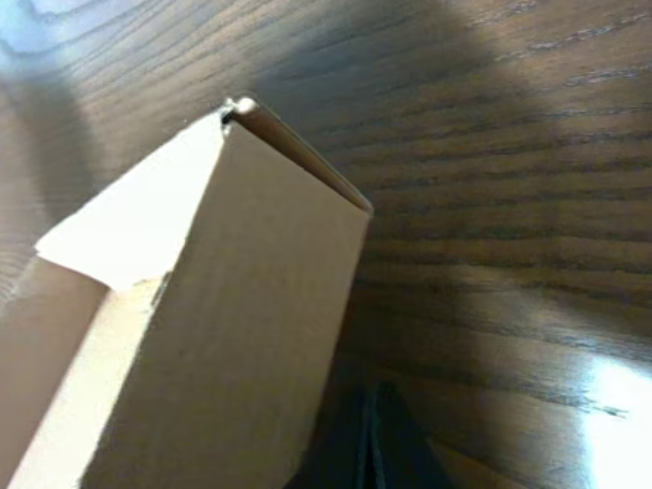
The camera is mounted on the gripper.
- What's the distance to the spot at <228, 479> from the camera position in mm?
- Seen from the camera, the spot at <228, 479> lies at a depth of 80 mm.
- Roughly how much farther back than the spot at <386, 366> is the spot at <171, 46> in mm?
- Measured from the camera, the spot at <171, 46> sits behind the spot at <386, 366> by 55 mm.
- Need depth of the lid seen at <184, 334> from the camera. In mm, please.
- The lid seen at <184, 334> sits 76 mm from the camera.
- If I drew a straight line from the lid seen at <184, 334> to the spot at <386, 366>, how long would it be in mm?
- The direct distance between the lid seen at <184, 334> and the spot at <386, 366> works out to 78 mm.
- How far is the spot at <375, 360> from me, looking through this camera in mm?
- The spot at <375, 360> appears at a camera distance of 143 mm.
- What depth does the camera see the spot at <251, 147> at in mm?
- The z-distance from the camera to the spot at <251, 147> is 86 mm.
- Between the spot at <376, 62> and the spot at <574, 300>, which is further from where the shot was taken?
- Looking at the spot at <574, 300> and the spot at <376, 62>, the one further back is the spot at <376, 62>.
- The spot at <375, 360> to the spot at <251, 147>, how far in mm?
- The Euclidean distance from the spot at <375, 360> to the spot at <251, 147> measures 82 mm.
